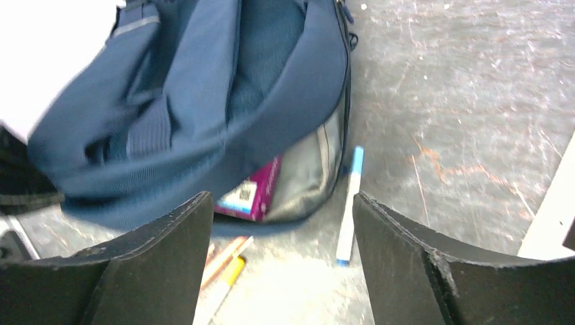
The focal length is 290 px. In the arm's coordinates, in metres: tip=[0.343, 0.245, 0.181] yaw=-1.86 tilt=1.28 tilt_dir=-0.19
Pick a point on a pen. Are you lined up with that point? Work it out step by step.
Pen: pixel (346, 230)
Where the gripper would land if it went straight down: (339, 237)
Error right in the picture ≈ 0.006 m
Error up in the picture ≈ 0.007 m
Picture right, in the arm's axes = (cos(yaw), sin(yaw)) = (cos(-1.86), sin(-1.86)) = (-0.285, -0.958)
Picture up, in the arm's axes = (-sin(yaw), cos(yaw)) = (0.958, -0.285)
Move = error right · picture right + error up · picture up = 0.006 · (-0.285, -0.958) + 0.007 · (0.958, -0.285) = (0.005, -0.008) m
New position = tip + move = (0.343, 0.245) + (0.005, -0.008) = (0.348, 0.237) m
Length of the move = √(0.005² + (-0.008)²) = 0.009 m
Lined up (within 0.02 m)? 0.009 < 0.02, so yes
